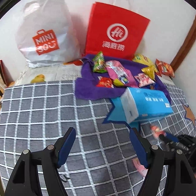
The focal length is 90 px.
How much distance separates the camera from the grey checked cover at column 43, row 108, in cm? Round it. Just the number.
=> 21
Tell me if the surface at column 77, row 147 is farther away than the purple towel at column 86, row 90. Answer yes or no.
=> No.
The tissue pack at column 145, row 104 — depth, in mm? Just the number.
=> 209
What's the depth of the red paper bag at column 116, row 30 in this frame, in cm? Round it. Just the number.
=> 29
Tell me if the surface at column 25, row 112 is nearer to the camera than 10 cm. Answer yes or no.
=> No.
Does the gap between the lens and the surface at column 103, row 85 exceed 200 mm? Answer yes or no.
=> Yes.
